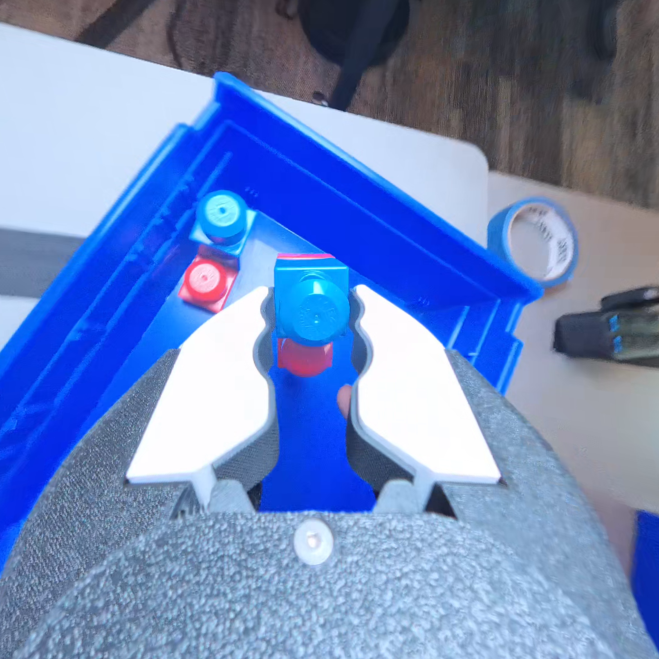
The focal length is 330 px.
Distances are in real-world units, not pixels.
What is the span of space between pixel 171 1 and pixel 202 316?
127.9cm

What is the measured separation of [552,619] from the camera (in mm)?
46

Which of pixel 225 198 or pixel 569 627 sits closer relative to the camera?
pixel 569 627

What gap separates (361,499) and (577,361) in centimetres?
29.7

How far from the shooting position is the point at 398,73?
44.68 inches

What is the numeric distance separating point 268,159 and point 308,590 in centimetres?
20.5

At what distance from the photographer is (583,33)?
54.61 inches

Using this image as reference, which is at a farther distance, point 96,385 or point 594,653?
point 96,385

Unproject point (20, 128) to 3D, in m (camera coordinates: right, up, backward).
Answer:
(-0.220, 0.143, -0.214)

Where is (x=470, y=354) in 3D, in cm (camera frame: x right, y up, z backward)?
(8.7, -1.4, -21.1)

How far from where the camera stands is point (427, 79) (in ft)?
3.822

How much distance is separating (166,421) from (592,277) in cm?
46.7

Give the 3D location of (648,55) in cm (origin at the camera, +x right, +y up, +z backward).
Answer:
(142.7, 124.0, -148.7)

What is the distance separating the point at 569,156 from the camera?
132.3 centimetres

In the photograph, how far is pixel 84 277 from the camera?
0.459ft

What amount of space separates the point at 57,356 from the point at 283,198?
16.1 centimetres

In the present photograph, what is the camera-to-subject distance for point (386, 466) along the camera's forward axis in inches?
2.78

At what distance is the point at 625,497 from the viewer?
0.380 m

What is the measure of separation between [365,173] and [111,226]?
0.126 m

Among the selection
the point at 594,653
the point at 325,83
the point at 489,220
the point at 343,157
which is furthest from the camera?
the point at 325,83

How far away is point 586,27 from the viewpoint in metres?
1.394

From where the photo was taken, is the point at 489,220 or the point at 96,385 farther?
the point at 489,220

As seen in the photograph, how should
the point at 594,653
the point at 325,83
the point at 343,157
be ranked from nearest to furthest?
the point at 594,653 → the point at 343,157 → the point at 325,83
